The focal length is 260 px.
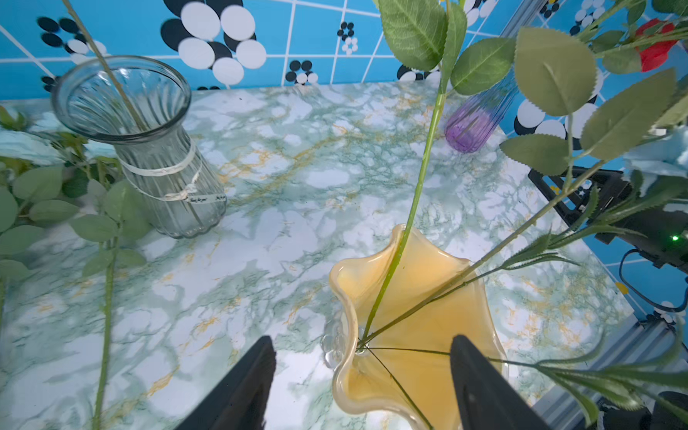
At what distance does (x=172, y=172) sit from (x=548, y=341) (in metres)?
0.64

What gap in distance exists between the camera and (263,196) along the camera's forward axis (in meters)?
0.46

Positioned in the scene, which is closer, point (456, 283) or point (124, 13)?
point (456, 283)

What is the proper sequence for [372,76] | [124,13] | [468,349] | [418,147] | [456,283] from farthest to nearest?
[372,76] → [418,147] → [124,13] → [456,283] → [468,349]

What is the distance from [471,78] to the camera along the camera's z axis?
0.18 metres

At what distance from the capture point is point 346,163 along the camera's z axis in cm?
53.5

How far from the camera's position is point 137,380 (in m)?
0.33

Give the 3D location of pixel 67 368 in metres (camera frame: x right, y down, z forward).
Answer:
(-0.308, 0.160, 0.317)

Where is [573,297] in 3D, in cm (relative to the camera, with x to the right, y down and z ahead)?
(48.0, 16.1, 52.1)

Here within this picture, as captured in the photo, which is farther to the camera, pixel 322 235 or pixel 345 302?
pixel 322 235

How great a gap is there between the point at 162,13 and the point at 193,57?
0.242ft

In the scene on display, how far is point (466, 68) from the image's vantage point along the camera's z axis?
0.580 feet

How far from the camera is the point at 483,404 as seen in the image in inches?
2.81

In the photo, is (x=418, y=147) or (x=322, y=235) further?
(x=418, y=147)

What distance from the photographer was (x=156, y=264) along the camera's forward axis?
380 mm

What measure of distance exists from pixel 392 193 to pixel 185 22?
457 mm

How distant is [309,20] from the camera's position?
1.620 ft

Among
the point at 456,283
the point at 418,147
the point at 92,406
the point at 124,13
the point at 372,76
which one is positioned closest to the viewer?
the point at 456,283

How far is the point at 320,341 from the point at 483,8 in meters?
0.77

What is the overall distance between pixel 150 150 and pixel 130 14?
30.3 centimetres

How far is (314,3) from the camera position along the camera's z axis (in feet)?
1.55

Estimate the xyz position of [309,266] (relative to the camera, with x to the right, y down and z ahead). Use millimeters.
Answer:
(-54, 76, 427)

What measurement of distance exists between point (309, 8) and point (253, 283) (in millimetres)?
471
